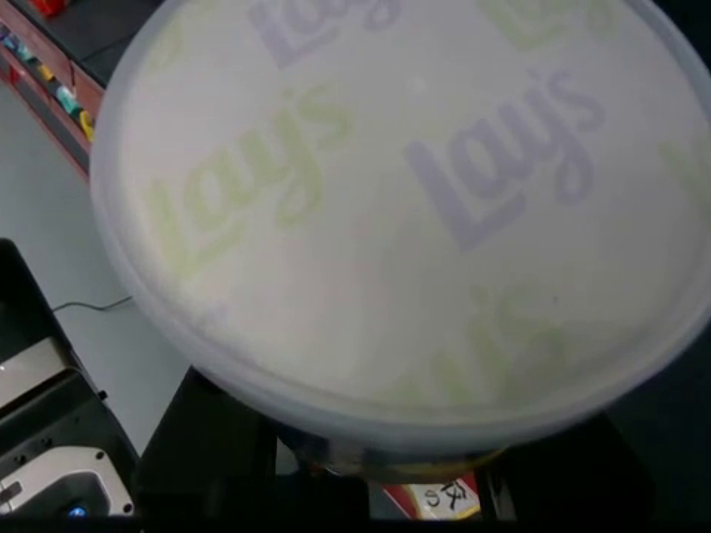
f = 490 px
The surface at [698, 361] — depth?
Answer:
Around 0.3m
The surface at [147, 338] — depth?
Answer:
Around 1.4m
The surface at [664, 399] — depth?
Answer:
Around 0.3m
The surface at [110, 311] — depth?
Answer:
Around 1.5m
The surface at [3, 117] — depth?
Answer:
Around 2.1m
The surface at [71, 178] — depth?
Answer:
Around 1.8m
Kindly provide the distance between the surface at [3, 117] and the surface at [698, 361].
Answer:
Around 2.6m
